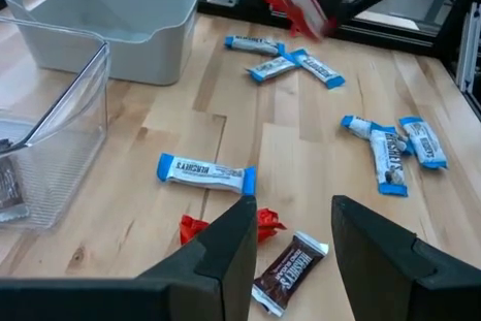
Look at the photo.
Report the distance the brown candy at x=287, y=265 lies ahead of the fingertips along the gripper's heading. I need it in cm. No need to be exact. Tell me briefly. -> About 12 cm along the axis.
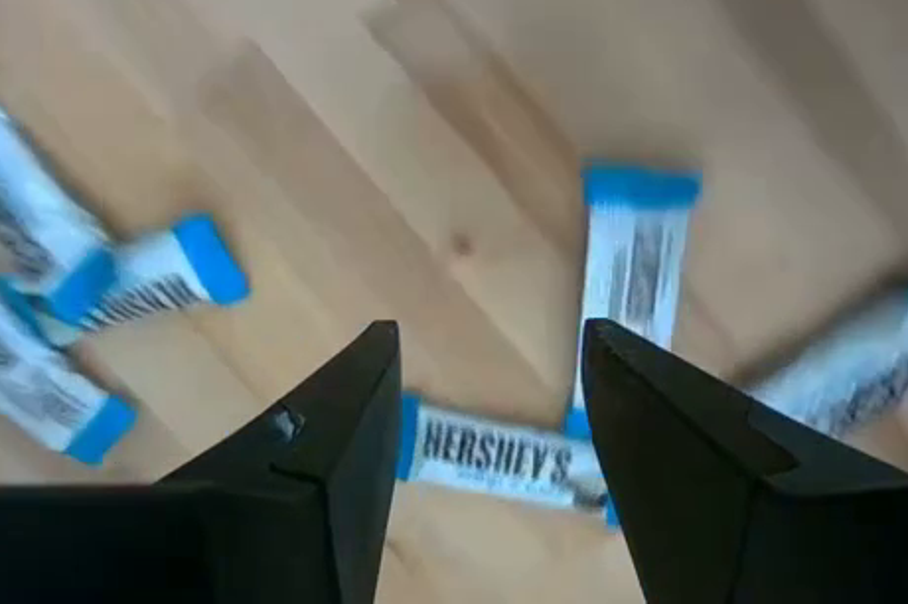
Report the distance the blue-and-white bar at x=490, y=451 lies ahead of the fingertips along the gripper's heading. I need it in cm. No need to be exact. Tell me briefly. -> About 9 cm along the axis.
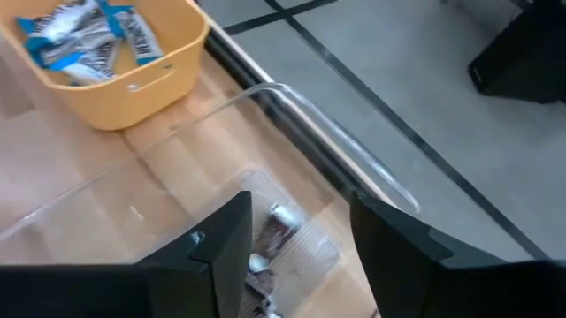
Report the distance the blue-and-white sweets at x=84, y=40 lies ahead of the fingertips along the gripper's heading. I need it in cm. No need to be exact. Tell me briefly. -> About 22 cm along the axis.
